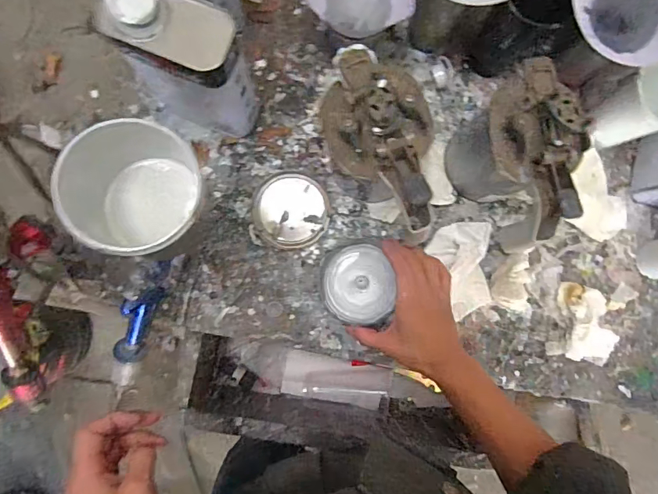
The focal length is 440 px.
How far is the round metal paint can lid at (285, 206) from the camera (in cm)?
56.1
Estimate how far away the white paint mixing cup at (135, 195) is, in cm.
35.7
